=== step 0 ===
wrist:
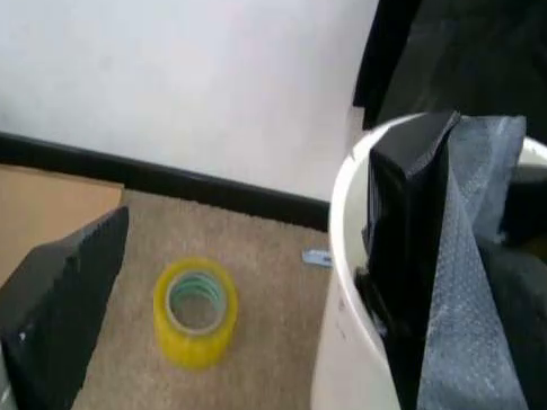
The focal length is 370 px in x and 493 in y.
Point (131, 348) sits 50.1 cm from the camera.
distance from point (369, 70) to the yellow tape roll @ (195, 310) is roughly 37.2 cm
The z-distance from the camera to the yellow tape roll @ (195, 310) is 55.6 cm.
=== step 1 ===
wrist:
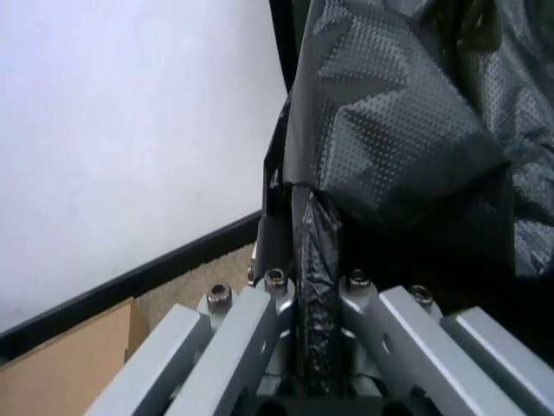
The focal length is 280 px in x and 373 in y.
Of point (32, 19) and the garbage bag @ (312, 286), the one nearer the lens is the garbage bag @ (312, 286).
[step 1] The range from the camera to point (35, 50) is 34.8 cm.
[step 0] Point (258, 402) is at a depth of 50.7 cm.
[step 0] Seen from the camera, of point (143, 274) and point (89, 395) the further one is point (143, 274).
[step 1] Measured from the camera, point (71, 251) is 49.3 cm away.
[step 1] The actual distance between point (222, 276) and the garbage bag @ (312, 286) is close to 47.9 cm.
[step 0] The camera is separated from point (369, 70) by 54.8 cm.
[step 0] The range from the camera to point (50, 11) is 50.4 cm.
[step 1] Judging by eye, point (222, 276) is 55.2 cm from the camera.
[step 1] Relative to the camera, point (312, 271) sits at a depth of 9.6 cm.
